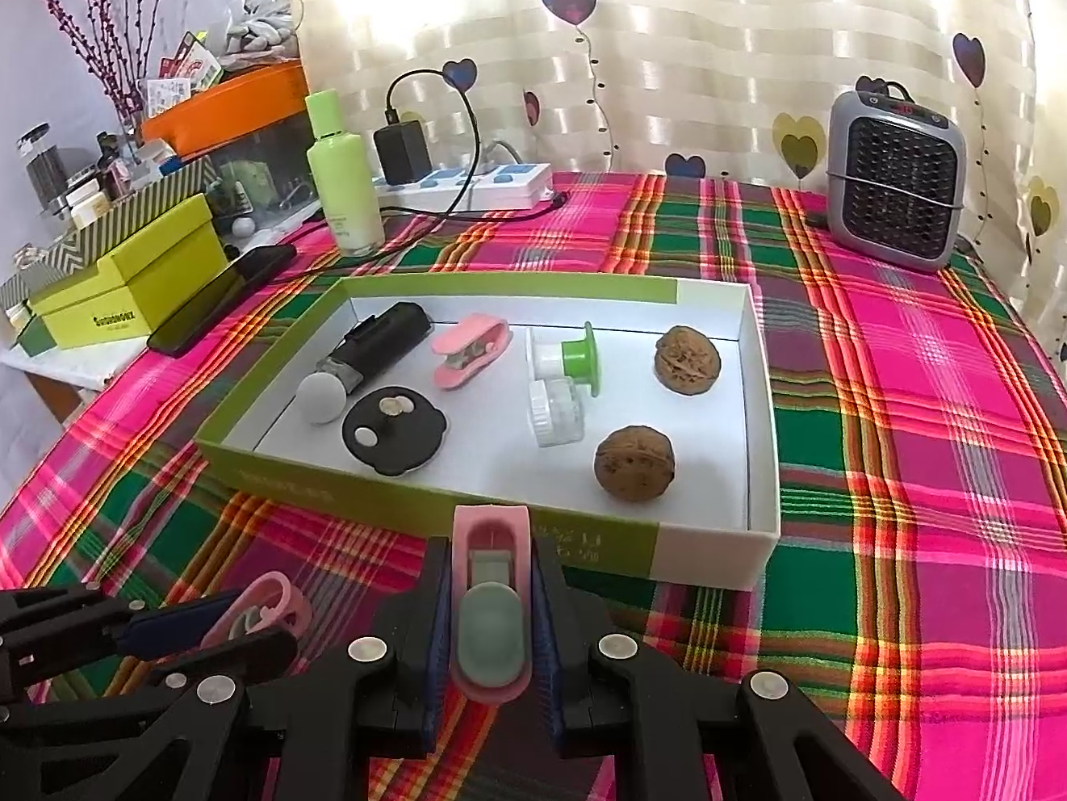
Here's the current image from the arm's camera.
> Does the pink clip at pixel 481,336 surpass 44 mm in width?
A) Yes
B) No
B)
> length the pink clip at pixel 481,336 please
A) 24 mm
B) 45 mm
C) 7 mm
D) 13 mm
B)
> what is distance of the box at pixel 486,438 to the camera
A) 26 mm
B) 53 mm
C) 223 mm
D) 109 mm
C)
> Need depth of the pink clip at pixel 481,336 from the camera.
A) 78 mm
B) 253 mm
C) 140 mm
B)
